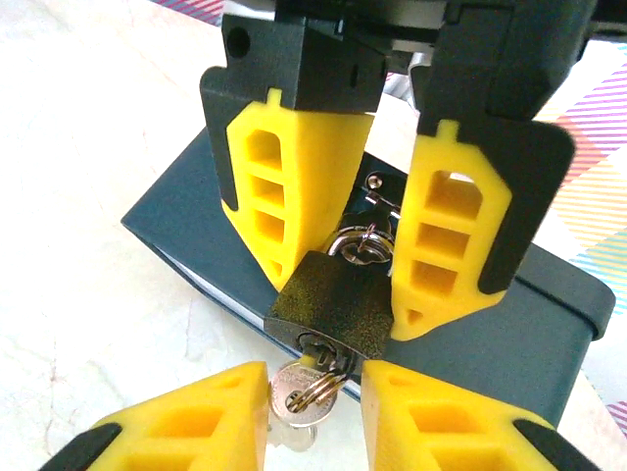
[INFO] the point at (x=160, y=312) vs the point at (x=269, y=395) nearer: The point at (x=269, y=395).
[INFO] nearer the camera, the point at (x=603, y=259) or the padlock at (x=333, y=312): The padlock at (x=333, y=312).
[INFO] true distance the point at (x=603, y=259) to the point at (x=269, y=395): 0.55m.
